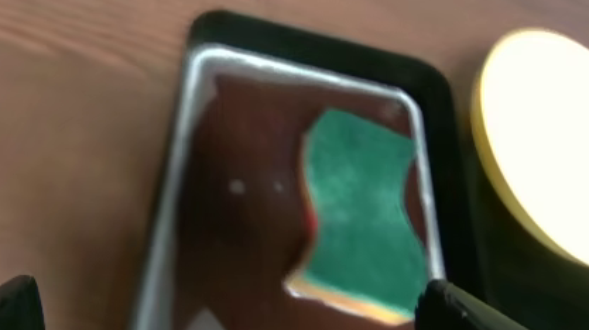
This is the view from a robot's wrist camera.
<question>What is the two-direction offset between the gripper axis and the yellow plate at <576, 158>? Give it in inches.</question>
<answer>Right: 10.4in; down: 3.6in</answer>
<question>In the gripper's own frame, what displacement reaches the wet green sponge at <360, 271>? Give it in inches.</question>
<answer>Right: 2.9in; down: 4.2in; forward: 5.1in</answer>
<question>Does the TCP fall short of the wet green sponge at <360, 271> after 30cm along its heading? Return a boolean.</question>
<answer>False</answer>
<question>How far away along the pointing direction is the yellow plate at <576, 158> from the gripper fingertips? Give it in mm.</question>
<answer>234mm</answer>
